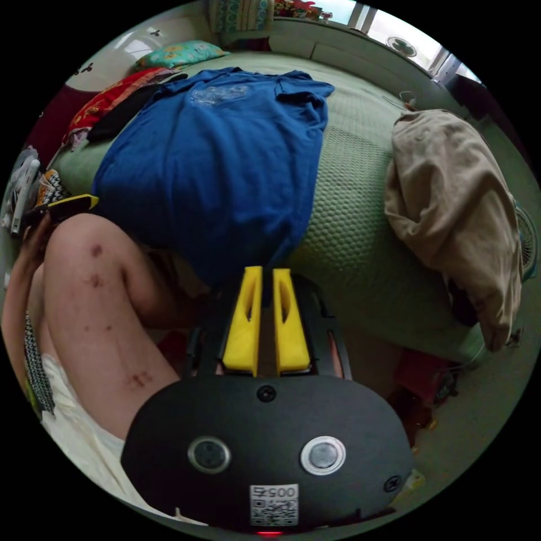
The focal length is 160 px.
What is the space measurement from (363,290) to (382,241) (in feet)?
0.223

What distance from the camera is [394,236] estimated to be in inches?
6.43

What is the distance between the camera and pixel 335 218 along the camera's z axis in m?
0.172

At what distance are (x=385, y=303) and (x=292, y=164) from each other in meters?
0.229

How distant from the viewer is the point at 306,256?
185mm

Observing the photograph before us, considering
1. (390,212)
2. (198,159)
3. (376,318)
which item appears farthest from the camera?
(376,318)

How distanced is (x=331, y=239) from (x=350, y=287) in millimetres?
68

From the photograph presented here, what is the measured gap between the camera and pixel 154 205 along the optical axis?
186mm

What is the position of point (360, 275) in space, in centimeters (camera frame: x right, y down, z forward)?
(11.1, 0.2, 18.0)

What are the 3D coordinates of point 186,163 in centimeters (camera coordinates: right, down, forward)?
(-11.6, -15.0, 16.4)

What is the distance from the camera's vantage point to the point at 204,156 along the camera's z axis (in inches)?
6.47

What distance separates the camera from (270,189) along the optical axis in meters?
0.172

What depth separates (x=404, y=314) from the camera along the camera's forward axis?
0.186 meters

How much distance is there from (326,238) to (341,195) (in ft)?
0.203

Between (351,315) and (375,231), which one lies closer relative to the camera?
(375,231)

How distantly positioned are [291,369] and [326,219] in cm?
16.4

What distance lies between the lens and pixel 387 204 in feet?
0.444

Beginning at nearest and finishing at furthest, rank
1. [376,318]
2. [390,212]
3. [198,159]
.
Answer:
[390,212], [198,159], [376,318]

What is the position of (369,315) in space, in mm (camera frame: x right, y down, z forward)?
(147, 61, 206)

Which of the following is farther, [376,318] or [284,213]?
[376,318]

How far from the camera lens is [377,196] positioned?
0.560ft

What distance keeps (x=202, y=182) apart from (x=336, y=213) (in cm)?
17.0

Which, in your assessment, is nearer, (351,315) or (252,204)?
(252,204)
